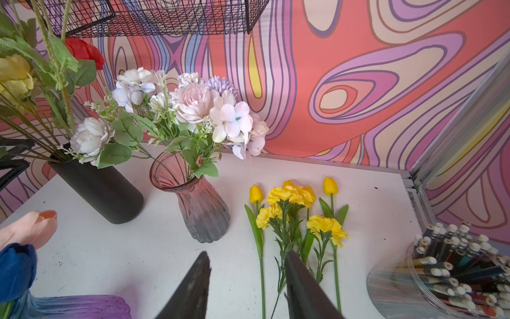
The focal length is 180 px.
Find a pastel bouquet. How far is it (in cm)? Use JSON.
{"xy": [197, 117], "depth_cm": 22.6}
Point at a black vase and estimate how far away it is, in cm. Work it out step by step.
Location: (101, 186)
Opposite edges: (74, 160), (134, 217)
Size in the image = sqrt((134 - 74)^2 + (217 - 160)^2) = 83 px
True size ≈ 19.8 cm
Distance = focal length * true size / size in the image = 180 * 19.8 / 83 = 42.9 cm
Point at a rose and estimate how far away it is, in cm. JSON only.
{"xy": [94, 131], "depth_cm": 25.3}
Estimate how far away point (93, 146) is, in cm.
25.0
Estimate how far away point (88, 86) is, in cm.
65.2
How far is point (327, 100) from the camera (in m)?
0.456
